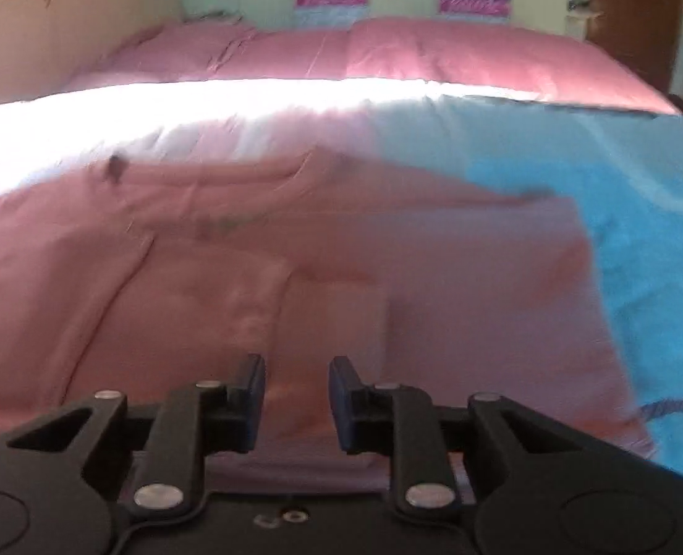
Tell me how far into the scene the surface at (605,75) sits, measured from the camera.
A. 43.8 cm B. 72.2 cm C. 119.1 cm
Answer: C
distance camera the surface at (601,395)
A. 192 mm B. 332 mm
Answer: A
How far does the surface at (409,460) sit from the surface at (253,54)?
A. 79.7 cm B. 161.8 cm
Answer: B
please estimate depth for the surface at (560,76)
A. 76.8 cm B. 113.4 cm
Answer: B
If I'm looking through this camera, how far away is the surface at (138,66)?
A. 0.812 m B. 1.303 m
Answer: B
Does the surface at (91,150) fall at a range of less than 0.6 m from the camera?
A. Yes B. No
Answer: A
